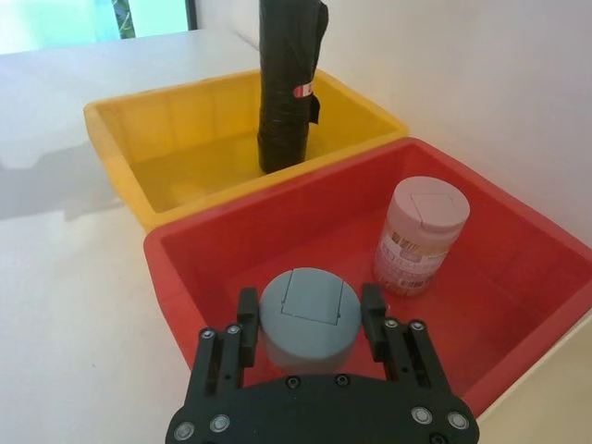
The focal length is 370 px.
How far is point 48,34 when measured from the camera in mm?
2098

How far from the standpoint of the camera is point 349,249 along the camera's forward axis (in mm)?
307

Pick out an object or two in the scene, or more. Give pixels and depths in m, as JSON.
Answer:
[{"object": "pink-lidded jar", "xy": [421, 236], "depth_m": 0.225}]

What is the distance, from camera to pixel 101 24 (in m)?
2.19

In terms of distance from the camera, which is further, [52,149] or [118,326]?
[52,149]

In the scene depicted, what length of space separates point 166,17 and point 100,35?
1625mm

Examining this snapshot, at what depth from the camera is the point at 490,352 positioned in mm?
244

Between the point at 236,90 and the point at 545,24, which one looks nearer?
the point at 545,24

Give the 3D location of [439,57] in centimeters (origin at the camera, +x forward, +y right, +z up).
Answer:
(34.3, 13.9, 15.6)

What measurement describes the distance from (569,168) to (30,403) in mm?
404

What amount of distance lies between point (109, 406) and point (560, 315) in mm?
261

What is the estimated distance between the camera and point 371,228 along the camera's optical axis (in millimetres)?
327

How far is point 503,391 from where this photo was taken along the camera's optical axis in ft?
0.53

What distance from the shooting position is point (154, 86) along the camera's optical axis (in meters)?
0.51

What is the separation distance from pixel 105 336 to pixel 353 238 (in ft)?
0.67

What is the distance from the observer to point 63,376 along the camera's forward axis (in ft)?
0.74

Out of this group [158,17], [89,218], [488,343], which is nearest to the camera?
[488,343]

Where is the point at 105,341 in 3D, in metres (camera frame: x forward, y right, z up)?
(0.244, -0.127, -0.081)
